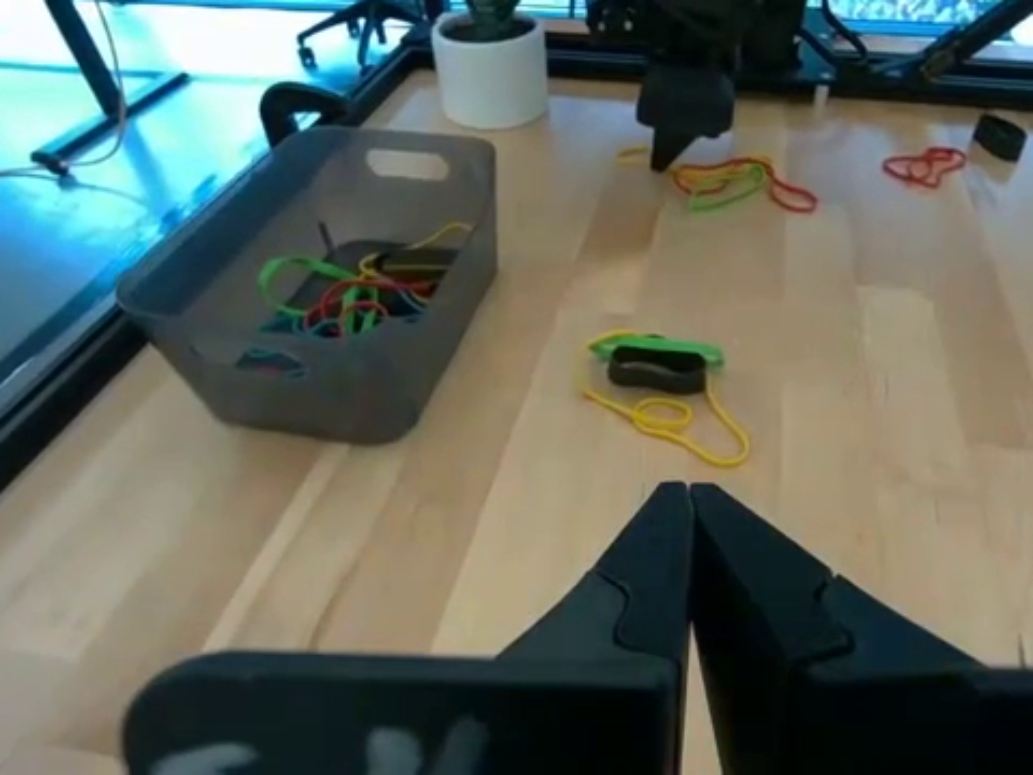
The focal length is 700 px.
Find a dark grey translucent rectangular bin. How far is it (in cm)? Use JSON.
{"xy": [317, 201], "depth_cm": 46.7}
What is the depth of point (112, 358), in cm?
40.4
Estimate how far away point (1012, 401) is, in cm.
38.7
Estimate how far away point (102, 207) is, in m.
2.237
